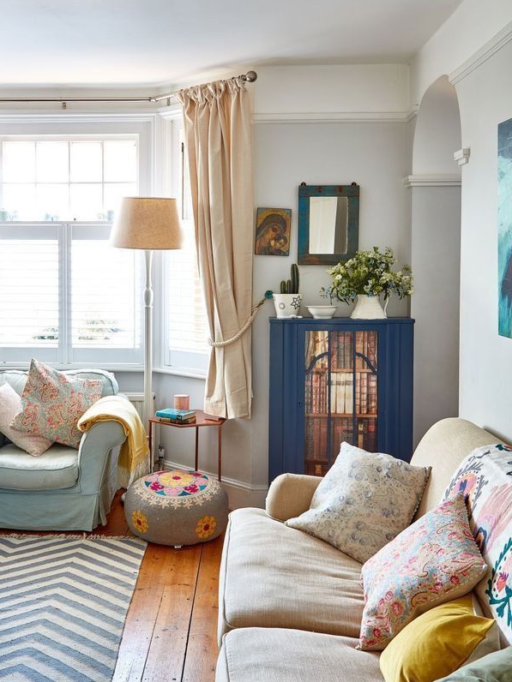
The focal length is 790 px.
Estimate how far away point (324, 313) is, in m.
4.512
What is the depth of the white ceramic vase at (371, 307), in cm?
446.9
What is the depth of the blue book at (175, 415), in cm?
466.0
